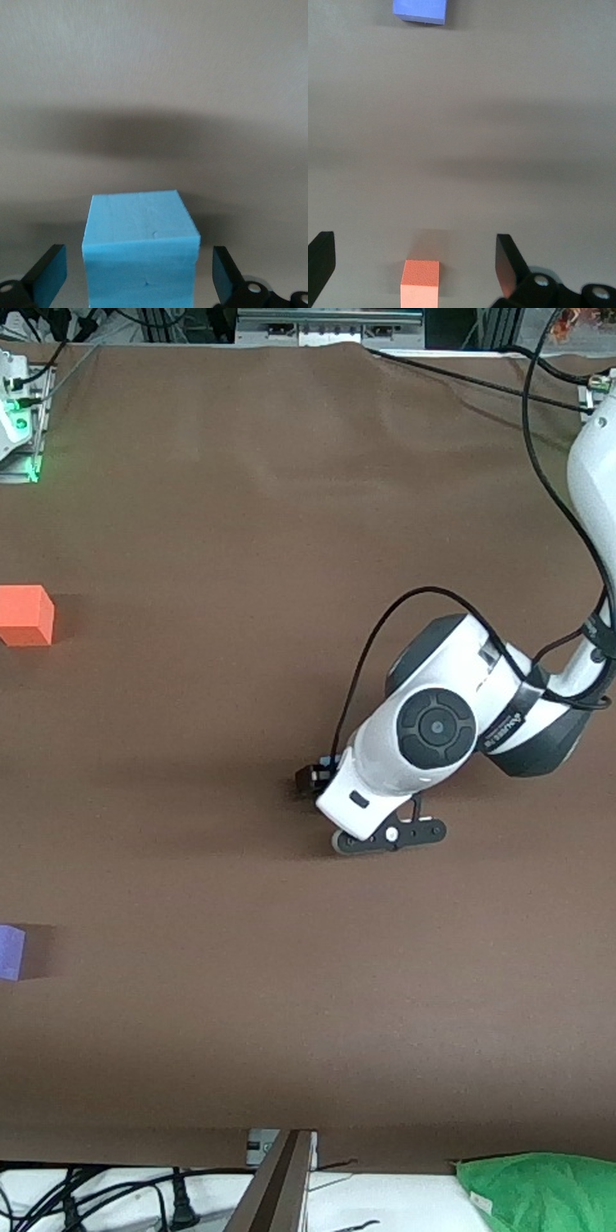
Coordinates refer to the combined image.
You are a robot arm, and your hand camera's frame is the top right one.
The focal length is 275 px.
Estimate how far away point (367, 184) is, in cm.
44.7
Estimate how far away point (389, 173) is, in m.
0.440
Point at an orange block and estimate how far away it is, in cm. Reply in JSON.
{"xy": [420, 283], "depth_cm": 44.2}
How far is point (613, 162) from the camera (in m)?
0.423
